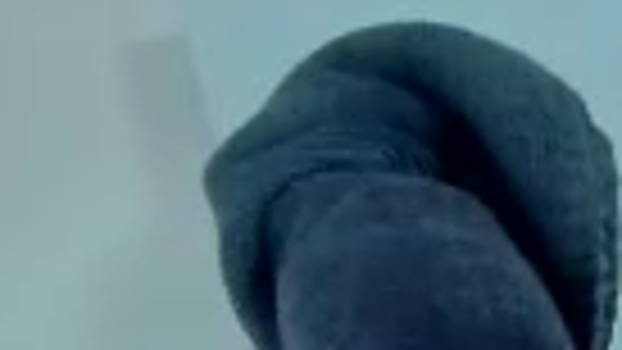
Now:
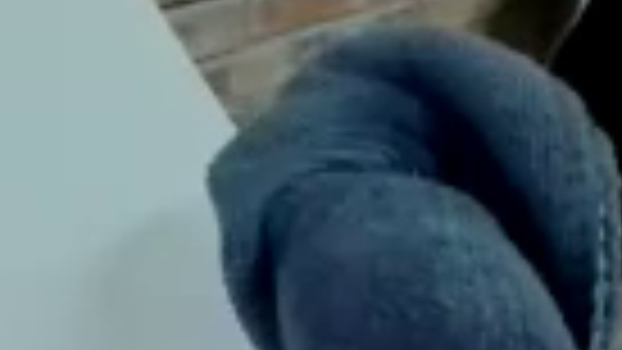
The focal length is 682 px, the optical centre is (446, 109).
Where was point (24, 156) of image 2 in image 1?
out of view
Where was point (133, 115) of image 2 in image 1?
out of view
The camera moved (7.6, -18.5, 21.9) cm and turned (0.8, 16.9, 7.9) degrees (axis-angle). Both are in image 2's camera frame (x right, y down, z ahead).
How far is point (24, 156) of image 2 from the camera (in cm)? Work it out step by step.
In image 1: out of view, so can't triangulate
Depth ~ 22.9 cm
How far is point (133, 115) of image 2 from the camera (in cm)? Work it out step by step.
In image 1: out of view, so can't triangulate
Depth ~ 25.0 cm
